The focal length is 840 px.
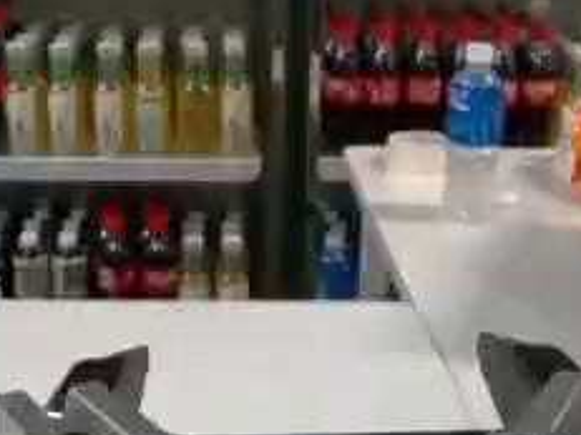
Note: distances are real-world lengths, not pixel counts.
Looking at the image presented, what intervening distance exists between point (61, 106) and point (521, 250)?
84.6 cm

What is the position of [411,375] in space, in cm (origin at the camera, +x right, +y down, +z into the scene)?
(9.1, 11.8, 63.1)

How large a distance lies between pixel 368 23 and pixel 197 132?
0.354 m

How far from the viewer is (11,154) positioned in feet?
4.638

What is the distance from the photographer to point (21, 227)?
1.576 meters

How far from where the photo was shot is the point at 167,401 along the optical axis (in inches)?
23.02

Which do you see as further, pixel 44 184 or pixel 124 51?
pixel 44 184

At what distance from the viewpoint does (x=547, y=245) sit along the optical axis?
0.918m

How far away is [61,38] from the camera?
4.673ft

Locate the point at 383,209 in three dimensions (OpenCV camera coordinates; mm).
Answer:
(114, -10, 1022)

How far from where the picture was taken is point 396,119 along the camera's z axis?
58.43 inches

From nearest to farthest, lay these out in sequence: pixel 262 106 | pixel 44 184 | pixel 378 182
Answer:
pixel 378 182 < pixel 262 106 < pixel 44 184

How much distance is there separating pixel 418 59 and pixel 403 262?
0.682 meters

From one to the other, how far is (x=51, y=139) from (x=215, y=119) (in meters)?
0.281

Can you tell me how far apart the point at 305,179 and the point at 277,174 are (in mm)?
46

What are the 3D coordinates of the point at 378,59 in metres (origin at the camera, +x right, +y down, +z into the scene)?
(0.153, -0.277, 1.443)

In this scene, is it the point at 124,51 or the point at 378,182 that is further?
the point at 124,51

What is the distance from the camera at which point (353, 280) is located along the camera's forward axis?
152.2cm

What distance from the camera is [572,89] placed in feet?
4.818

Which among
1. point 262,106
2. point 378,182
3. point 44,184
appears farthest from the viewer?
point 44,184

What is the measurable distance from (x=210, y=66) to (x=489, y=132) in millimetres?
628

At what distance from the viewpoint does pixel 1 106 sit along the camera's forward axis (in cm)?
141.8

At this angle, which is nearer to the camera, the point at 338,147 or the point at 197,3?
the point at 338,147
